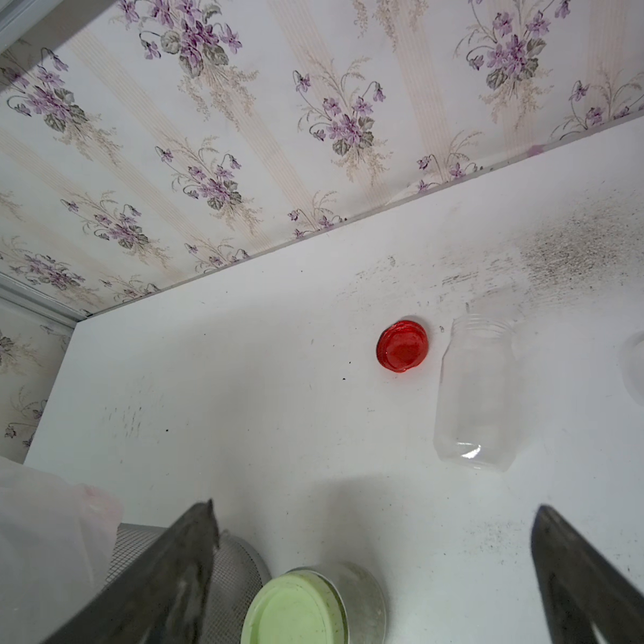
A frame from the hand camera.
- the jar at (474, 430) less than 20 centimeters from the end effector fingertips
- No.
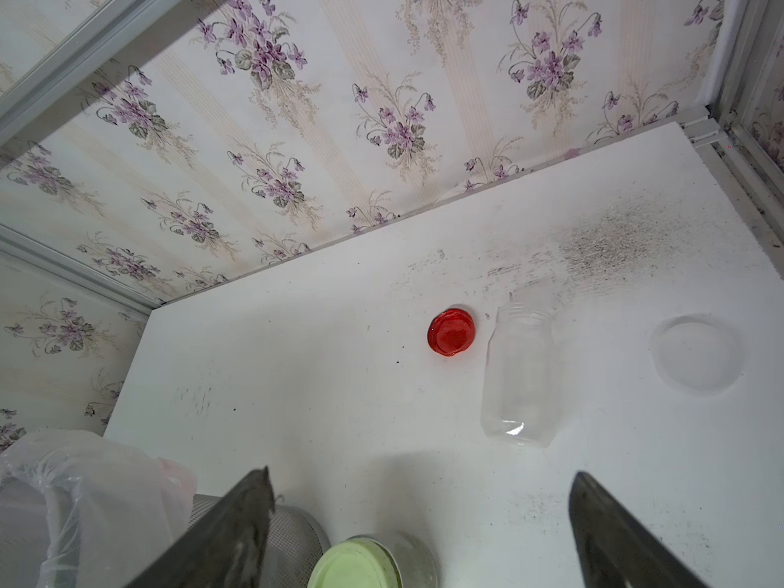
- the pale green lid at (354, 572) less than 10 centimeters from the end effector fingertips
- No.
